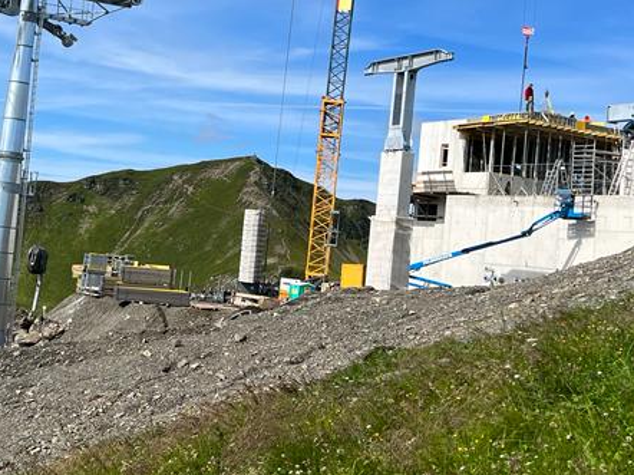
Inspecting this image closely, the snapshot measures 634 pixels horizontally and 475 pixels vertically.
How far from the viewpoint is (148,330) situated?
32.2 metres

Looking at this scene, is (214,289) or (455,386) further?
(214,289)

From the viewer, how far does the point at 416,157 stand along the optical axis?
5630 cm

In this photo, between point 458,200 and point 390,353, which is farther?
point 458,200

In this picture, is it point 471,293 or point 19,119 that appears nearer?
point 471,293

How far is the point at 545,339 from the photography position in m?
15.3

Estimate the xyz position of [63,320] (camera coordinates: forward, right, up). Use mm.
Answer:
(47083, -12308, -4081)

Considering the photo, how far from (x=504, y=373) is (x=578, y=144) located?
147 ft

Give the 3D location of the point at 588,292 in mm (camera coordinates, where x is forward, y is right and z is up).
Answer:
(22053, 5663, -1075)

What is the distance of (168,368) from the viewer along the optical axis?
23.4 m

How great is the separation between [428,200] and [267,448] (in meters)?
44.5

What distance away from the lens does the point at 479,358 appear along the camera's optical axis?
1562cm

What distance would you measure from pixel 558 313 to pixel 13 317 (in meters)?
22.4

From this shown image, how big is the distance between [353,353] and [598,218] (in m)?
24.9

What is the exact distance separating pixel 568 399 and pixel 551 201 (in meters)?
33.7

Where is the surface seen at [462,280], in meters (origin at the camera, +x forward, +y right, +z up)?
(48.24, 6.72, -1.91)

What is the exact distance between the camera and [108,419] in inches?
772

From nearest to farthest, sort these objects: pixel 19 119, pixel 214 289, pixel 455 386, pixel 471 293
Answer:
pixel 455 386 < pixel 471 293 < pixel 19 119 < pixel 214 289

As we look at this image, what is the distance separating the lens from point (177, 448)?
1327cm

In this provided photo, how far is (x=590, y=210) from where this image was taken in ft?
142

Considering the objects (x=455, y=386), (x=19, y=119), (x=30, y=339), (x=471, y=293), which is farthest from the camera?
(x=30, y=339)

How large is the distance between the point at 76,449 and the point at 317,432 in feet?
19.2

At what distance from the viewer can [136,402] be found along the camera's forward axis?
67.3ft
